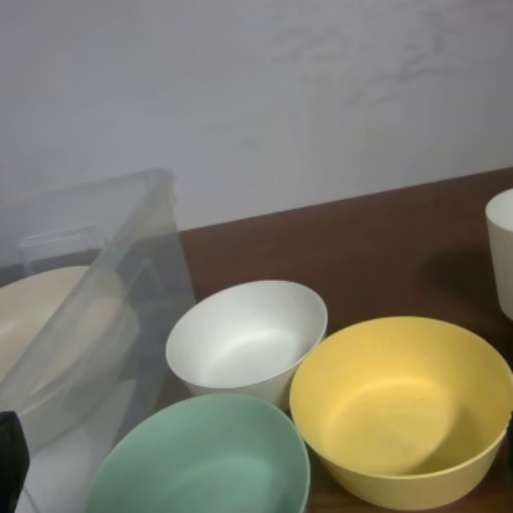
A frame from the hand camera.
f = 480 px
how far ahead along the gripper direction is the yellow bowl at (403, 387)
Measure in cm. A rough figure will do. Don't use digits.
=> Eighteen centimetres
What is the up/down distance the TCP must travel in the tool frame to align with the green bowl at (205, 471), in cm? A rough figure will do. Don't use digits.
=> Down seventeen centimetres
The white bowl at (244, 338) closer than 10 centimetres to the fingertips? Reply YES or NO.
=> NO
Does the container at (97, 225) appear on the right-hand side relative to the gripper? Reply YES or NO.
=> NO
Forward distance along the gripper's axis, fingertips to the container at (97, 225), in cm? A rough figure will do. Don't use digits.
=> Thirty-four centimetres
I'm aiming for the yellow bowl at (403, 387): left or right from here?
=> Right
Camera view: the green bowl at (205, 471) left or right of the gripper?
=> Left
